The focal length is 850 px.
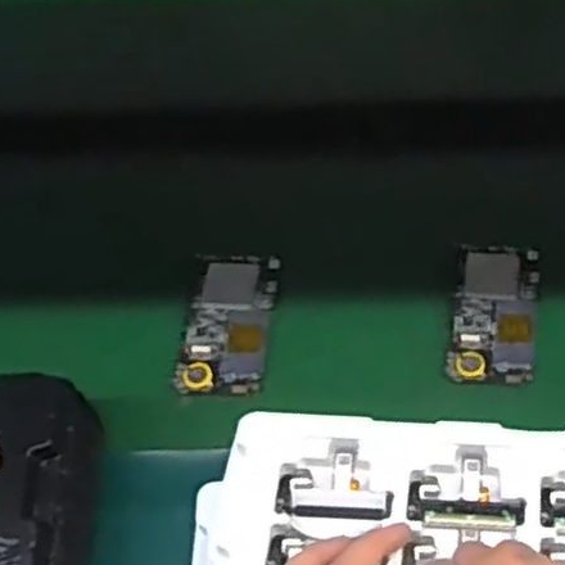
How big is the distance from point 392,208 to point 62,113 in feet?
1.070

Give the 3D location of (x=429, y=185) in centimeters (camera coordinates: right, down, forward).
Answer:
(12.0, -7.6, 69.9)

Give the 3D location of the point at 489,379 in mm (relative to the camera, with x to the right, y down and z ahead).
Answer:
(151, 70, 605)

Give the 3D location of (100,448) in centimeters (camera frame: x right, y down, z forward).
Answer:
(-12.3, 11.7, 60.7)

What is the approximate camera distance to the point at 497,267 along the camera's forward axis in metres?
0.654

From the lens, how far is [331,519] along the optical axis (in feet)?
1.589

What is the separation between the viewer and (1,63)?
0.905 metres

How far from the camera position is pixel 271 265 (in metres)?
0.694

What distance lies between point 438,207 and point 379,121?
96mm

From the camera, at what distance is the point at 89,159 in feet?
2.548

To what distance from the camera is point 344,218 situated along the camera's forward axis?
0.701 meters

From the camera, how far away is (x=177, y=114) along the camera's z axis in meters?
0.795

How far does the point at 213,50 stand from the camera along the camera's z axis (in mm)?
837

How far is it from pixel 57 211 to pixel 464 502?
16.54 inches

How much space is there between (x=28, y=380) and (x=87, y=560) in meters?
0.123

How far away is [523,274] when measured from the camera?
2.133 ft

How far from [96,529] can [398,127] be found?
403mm

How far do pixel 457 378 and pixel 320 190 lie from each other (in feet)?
0.649

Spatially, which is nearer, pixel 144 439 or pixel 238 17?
pixel 144 439
